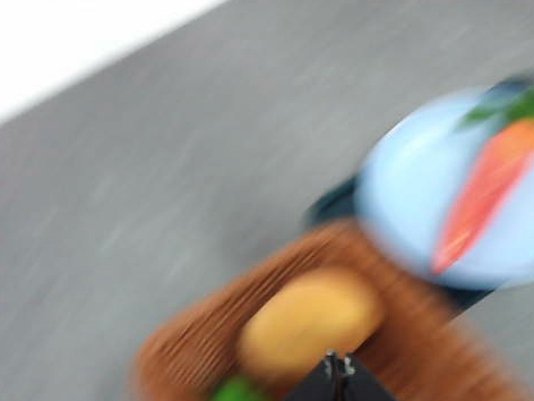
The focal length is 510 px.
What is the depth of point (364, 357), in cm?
38.6
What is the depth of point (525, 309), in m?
0.40
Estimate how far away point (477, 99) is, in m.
0.51
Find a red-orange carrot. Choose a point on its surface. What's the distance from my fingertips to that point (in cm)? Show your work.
Where the fingertips would meet: pixel (338, 370), depth ≈ 13.3 cm
Red-orange carrot: pixel (507, 155), depth ≈ 43.2 cm
Forward = object depth - fingertip depth = 43.2 - 13.3 = 29.9 cm
Right of the fingertips ≈ 14.1 cm
Down from the fingertips ≈ -12.0 cm
Total distance = sqrt(forward^2 + right^2 + down^2) = sqrt(29.9^2 + 14.1^2 + (-12.0)^2) = 35.2 cm
